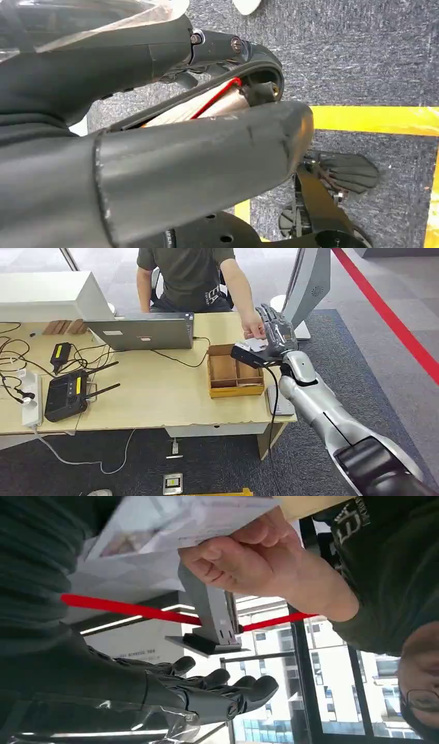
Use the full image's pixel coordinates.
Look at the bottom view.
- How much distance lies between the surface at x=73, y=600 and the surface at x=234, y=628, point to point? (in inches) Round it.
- 38 inches
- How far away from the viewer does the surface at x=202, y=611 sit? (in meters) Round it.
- 1.21 meters
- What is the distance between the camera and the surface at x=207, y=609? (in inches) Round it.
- 47 inches
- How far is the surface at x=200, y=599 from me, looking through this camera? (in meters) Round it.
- 1.23 meters
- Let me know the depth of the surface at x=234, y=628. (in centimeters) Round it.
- 150 centimeters
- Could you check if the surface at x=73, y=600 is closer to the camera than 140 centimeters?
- Yes
